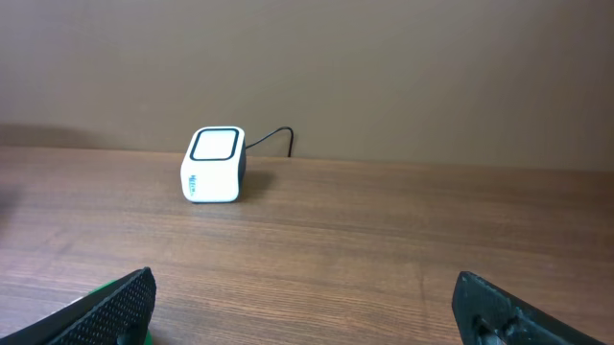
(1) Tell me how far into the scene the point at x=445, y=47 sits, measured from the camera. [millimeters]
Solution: 510
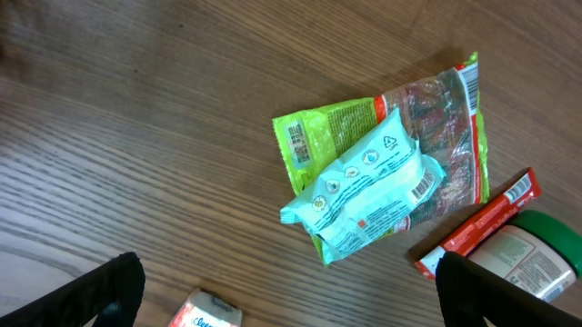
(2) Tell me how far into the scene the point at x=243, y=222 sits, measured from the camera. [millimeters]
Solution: 258
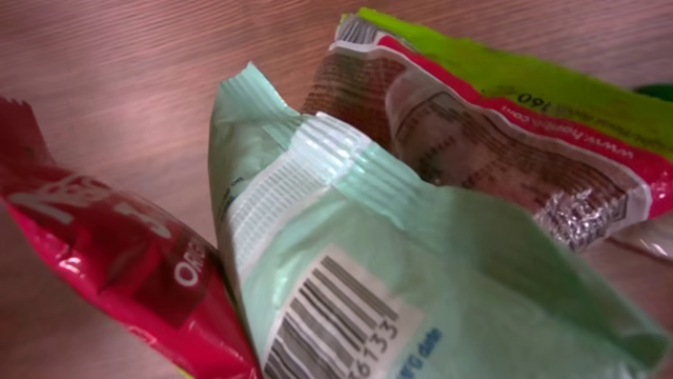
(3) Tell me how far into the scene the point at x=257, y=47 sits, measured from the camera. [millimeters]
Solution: 197
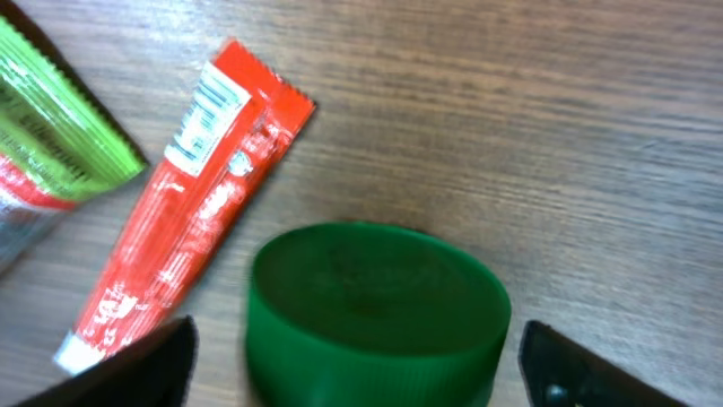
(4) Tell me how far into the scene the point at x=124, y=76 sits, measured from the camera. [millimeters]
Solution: 124
